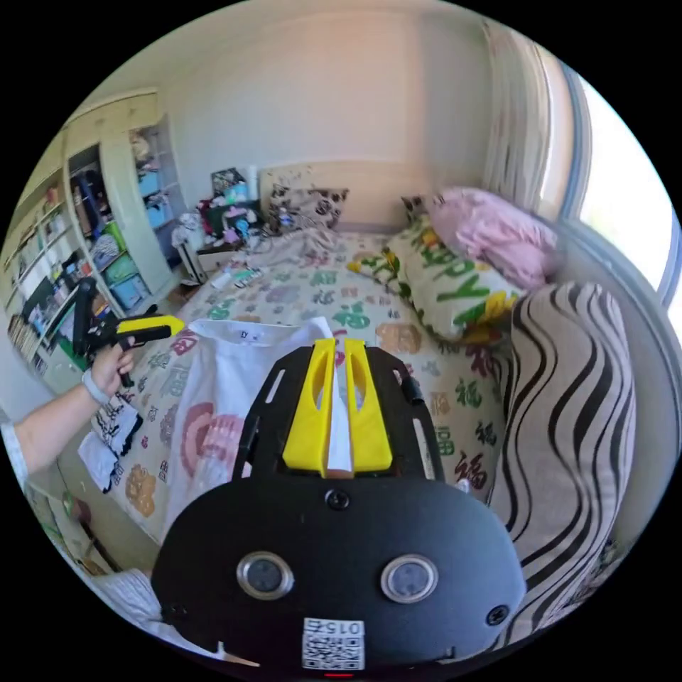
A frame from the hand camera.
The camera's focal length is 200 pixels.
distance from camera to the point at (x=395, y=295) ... 35.6 inches
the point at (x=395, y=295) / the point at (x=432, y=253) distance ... 10.4 inches
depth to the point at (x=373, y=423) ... 2.8 inches
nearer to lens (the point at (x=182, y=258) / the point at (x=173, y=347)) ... the point at (x=173, y=347)
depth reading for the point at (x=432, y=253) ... 32.0 inches
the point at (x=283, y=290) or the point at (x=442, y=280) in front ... the point at (x=442, y=280)
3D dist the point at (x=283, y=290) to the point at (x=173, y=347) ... 23.2 inches
